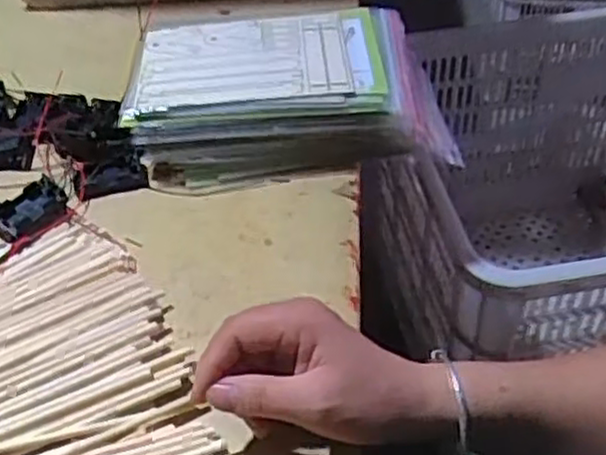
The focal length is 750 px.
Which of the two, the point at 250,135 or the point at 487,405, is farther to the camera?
the point at 250,135

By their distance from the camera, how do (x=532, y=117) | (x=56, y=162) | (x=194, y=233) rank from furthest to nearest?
(x=532, y=117), (x=56, y=162), (x=194, y=233)

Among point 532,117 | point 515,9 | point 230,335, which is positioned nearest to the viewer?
point 230,335

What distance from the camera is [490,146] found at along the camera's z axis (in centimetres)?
109.1

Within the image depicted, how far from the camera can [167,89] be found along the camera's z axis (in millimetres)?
615

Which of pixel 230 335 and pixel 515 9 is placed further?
pixel 515 9

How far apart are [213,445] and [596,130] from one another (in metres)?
0.840

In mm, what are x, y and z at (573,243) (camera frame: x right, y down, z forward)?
(383, 22, 1089)

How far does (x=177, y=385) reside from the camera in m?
0.476

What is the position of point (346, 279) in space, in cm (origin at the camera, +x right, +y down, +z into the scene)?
(3.1, 3.8, 54.9)

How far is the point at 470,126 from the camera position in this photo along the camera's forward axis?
1043 mm

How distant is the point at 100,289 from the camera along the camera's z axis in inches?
20.53

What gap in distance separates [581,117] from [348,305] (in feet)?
2.245

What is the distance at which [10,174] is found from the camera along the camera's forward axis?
64.6 centimetres

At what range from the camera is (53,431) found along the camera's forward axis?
0.450m

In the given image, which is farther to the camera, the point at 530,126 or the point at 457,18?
the point at 457,18

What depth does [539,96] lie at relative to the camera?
1038mm

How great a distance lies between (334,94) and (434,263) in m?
0.286

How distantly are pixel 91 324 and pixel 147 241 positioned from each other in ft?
0.320

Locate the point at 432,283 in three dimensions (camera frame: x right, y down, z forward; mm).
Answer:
(144, 62, 848)

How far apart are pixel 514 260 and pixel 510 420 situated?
667mm

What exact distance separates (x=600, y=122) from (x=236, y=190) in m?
0.675

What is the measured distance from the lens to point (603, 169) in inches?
44.40
